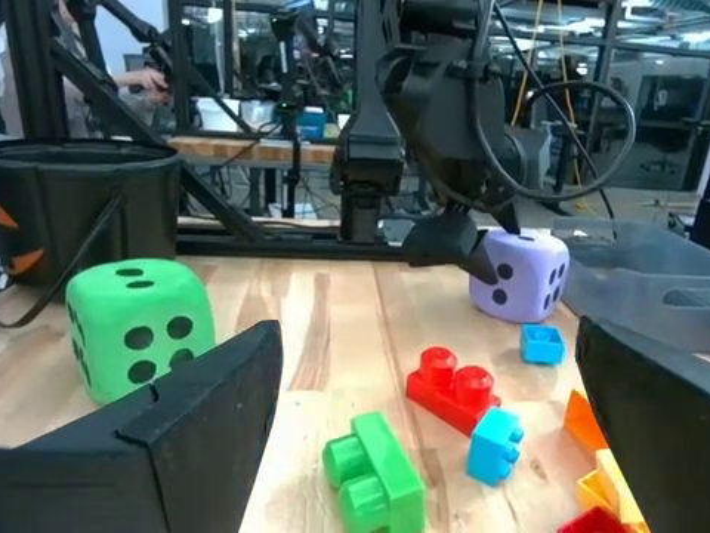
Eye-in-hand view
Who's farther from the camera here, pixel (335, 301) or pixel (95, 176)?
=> pixel (335, 301)
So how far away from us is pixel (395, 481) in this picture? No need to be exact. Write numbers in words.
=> twenty-four centimetres
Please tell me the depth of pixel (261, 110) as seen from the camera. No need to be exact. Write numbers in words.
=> one hundred eighty-two centimetres
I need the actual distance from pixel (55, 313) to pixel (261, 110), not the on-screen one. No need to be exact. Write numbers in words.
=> one hundred forty-nine centimetres
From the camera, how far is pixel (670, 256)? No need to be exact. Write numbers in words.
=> fifty-two centimetres
